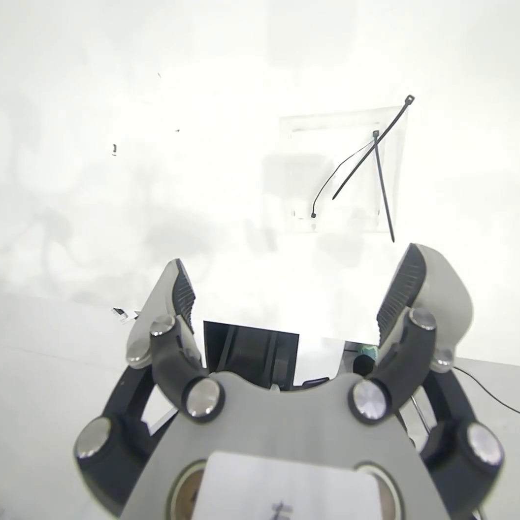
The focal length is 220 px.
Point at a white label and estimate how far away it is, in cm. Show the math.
Location: (239, 486)
Endpoints: (201, 485), (377, 485)
Size in pixels = 377 - 201 = 176 px
Real size ≈ 3.7 cm
Distance = focal length · real size / size in pixels = 220 · 3.7 / 176 = 4.6 cm
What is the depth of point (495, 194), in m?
0.200
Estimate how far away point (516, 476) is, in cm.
119.4
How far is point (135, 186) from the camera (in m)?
0.248
